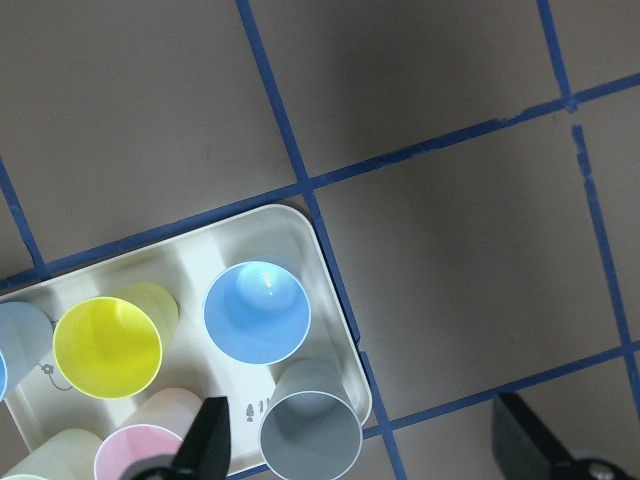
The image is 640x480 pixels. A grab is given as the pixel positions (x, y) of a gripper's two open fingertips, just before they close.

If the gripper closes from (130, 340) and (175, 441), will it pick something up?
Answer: No

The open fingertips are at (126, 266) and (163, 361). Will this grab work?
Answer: Yes

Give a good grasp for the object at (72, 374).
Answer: [[106, 277], [181, 351]]

